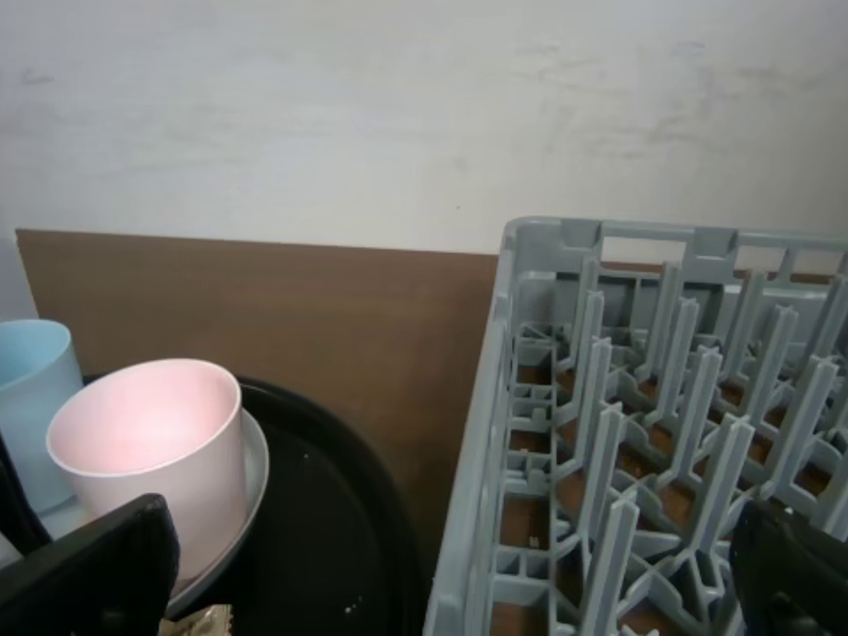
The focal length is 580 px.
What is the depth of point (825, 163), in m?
0.54
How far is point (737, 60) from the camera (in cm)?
50.7
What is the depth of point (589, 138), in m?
0.55
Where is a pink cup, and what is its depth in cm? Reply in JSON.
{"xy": [145, 431], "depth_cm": 27.6}
